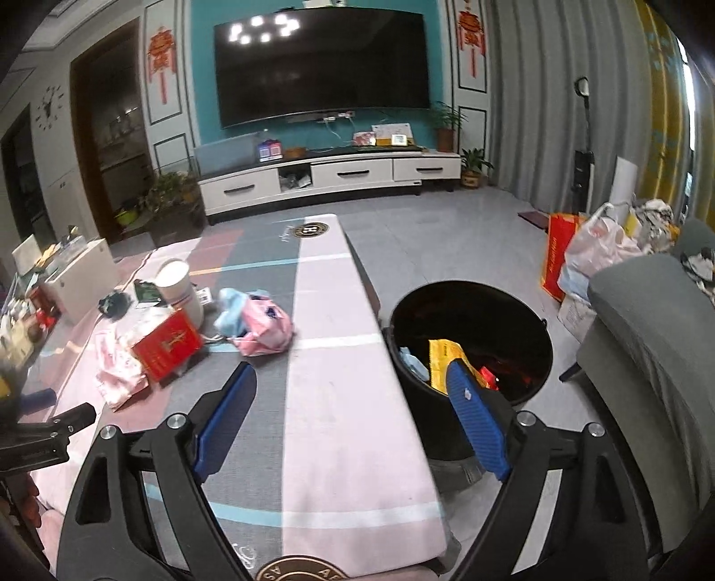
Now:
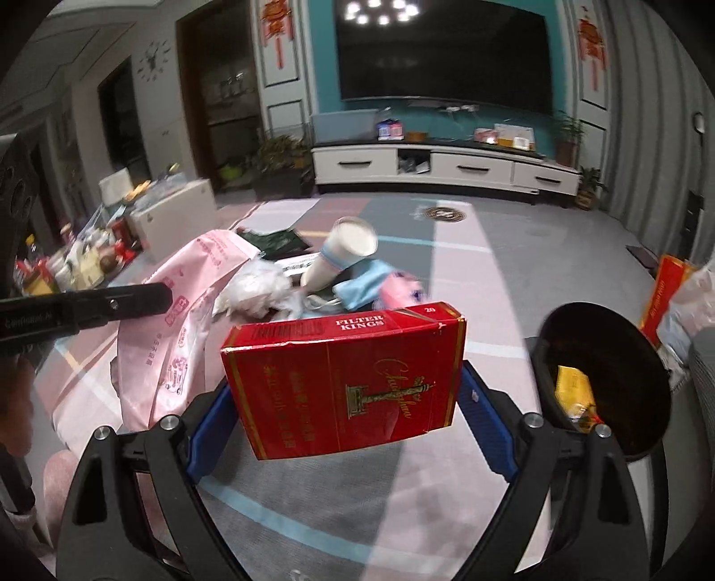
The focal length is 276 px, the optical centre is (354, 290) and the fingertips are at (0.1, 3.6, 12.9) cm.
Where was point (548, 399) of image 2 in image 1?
[404, 373]
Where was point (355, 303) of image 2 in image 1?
[236, 331]
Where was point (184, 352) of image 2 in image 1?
[111, 400]
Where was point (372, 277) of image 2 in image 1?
[241, 305]
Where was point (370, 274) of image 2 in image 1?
[237, 302]
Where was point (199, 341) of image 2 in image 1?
[124, 387]
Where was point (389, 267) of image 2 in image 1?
[245, 293]
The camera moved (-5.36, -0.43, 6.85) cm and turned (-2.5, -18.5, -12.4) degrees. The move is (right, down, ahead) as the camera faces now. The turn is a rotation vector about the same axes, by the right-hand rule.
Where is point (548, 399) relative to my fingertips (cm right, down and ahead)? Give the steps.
Match in image 1: (404, 373)
Lens distortion: too large to triangulate
Depth by eye ≈ 18.5 cm
Right of the camera ≈ 17.2 cm
Down from the camera ≈ 9.7 cm
From the fingertips = (right, down, depth) − fingertips = (17.2, 9.7, 18.5) − (0.1, 3.6, 12.9) = (17.1, 6.1, 5.6) cm
Is that point where the fingertips would close? no
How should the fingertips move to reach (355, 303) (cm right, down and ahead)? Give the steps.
Match in image 1: (236, 331)
Lens distortion: too large to triangulate
Depth by eye ≈ 29.0 cm
Right of the camera = (x − centre x) × depth / focal length = (355 − 354) × 29.0 / 276 = 0.1 cm
Down from the camera = (y − centre y) × depth / focal length = (303 − 290) × 29.0 / 276 = 1.4 cm
From the fingertips = (right, down, depth) − fingertips = (0.1, 1.4, 29.0) − (0.1, 3.6, 12.9) = (0.0, -2.2, 16.1) cm
Is that point where the fingertips would close? no
